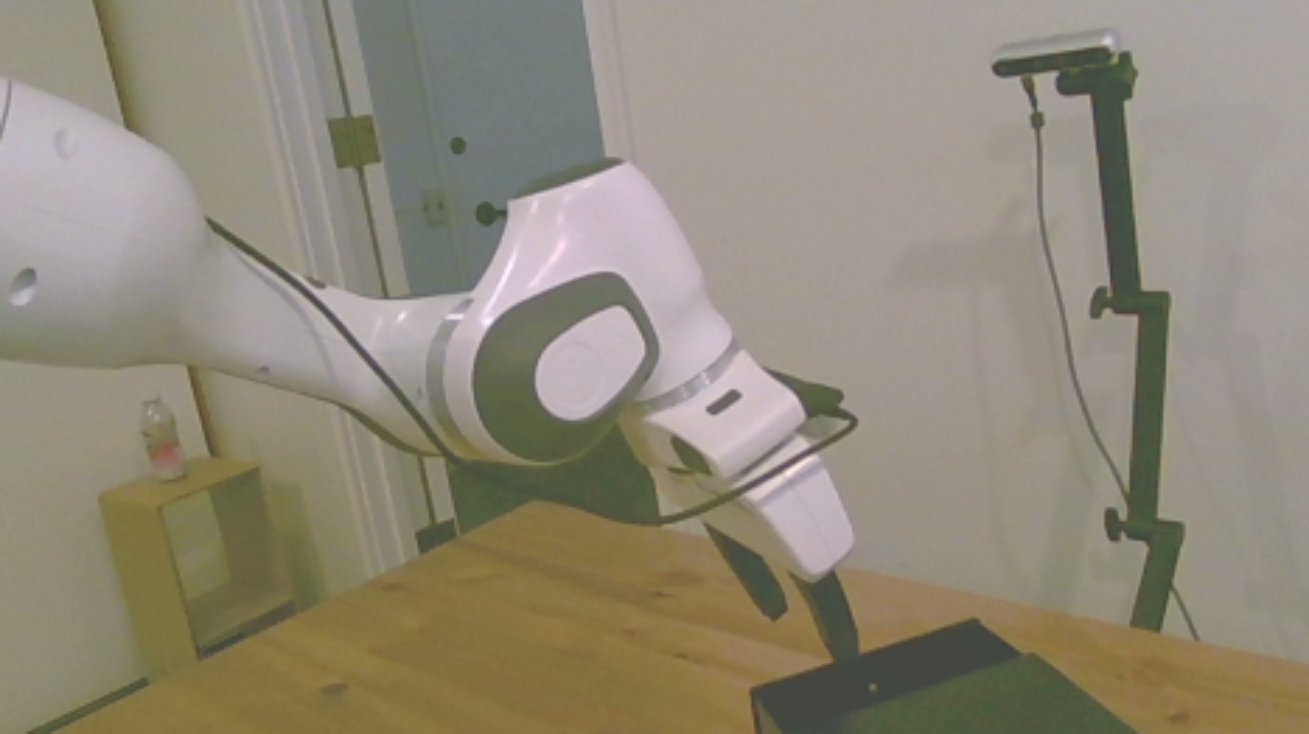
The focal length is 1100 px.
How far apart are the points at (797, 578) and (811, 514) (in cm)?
7.1
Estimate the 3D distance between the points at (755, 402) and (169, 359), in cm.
29.5
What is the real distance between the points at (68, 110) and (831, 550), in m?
0.418
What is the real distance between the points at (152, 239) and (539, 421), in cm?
19.2
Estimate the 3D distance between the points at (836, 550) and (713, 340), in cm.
13.7
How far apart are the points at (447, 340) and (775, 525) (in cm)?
20.0
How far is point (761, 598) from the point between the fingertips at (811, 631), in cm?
4.5
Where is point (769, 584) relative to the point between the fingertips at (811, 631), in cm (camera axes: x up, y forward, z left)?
2.7, 2.6, 2.7
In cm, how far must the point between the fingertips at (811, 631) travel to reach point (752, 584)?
5.2
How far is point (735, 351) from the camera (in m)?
0.643
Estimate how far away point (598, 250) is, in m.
0.581
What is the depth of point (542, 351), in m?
0.539
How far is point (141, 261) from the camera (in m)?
0.427
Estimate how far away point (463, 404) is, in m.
0.549
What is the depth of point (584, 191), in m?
0.578
